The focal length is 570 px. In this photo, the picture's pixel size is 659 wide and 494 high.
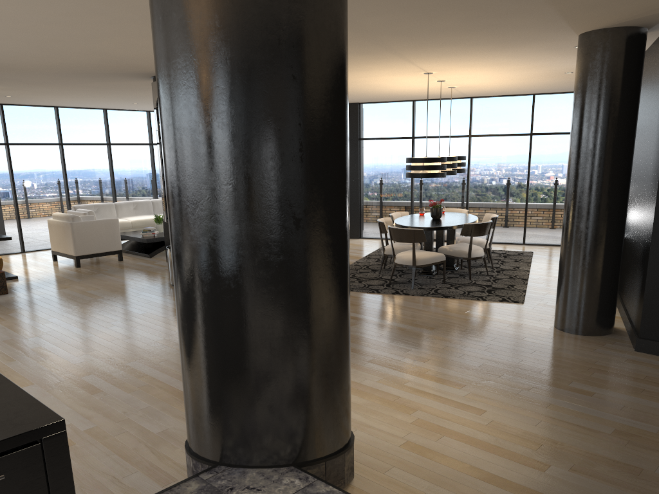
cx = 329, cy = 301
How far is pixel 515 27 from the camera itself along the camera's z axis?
4764 mm

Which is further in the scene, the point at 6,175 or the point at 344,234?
the point at 6,175

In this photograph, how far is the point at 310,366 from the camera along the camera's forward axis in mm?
2761

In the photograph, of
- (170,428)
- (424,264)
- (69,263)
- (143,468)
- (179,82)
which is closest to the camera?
(179,82)

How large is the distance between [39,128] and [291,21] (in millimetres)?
10314

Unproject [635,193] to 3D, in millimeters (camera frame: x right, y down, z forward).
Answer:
(3173, -1122, 5891)

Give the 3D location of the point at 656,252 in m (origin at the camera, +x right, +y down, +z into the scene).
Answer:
(2.75, -0.41, 4.78)

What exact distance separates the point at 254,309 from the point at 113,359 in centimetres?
293

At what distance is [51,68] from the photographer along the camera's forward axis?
645 cm

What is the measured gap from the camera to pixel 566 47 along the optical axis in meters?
5.69

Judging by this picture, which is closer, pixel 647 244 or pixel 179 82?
pixel 179 82

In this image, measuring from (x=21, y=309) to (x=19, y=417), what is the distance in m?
6.06

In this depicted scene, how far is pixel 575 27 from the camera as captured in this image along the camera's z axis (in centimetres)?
478

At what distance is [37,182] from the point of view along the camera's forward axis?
11.0 meters

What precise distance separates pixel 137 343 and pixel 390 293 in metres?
3.21

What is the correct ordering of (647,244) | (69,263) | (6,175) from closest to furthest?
1. (647,244)
2. (69,263)
3. (6,175)

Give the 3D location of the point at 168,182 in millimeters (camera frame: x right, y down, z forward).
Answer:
(-753, -553, 2652)

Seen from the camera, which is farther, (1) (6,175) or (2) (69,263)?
(1) (6,175)

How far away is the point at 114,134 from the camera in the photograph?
1196 cm

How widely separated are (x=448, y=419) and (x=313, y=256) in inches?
69.7

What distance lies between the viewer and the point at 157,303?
6.96 metres

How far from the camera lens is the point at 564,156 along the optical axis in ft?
33.7

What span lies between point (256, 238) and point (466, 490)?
1.72 m
